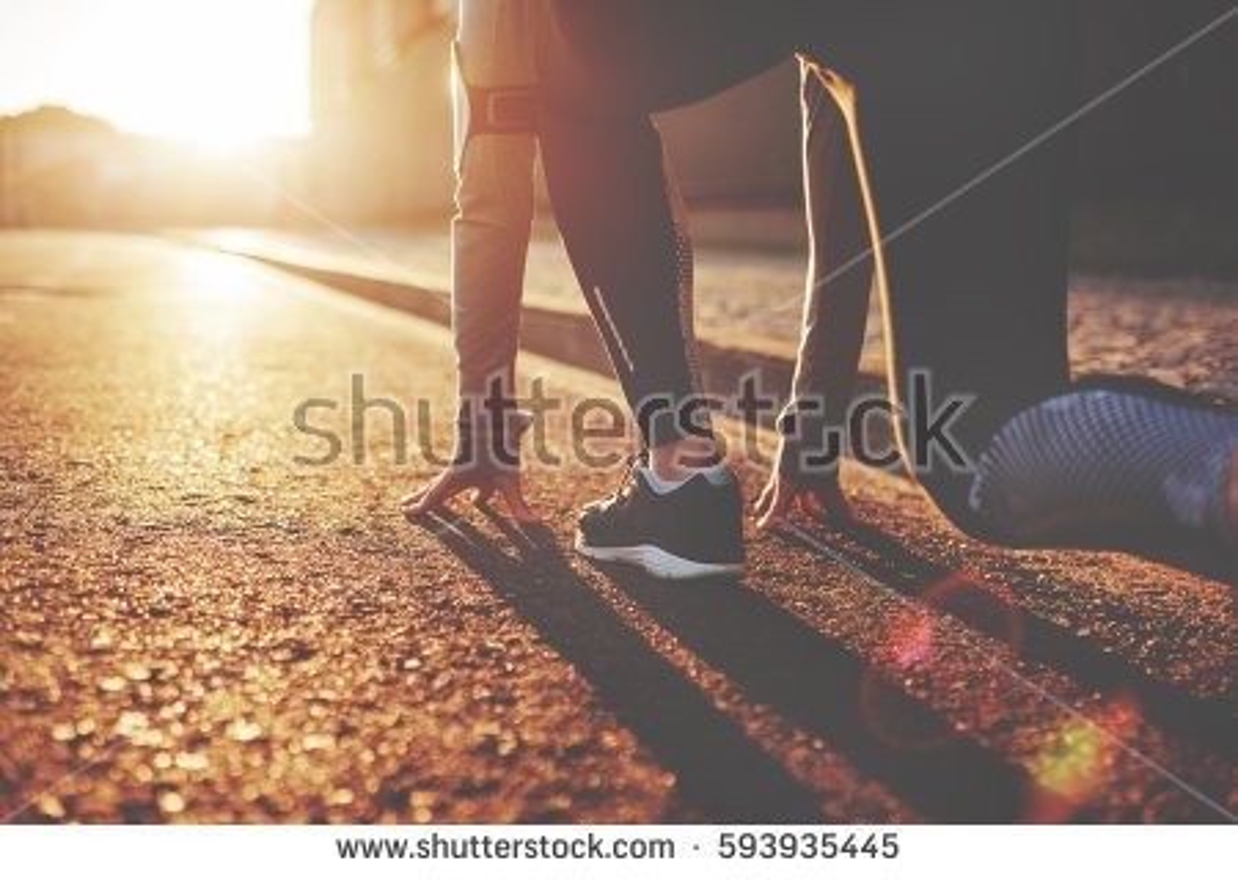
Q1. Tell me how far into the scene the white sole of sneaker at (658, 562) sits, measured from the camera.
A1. 186 centimeters.

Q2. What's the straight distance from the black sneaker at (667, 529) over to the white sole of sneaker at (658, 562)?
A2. 4 centimeters.

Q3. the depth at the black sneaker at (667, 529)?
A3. 184 centimeters.

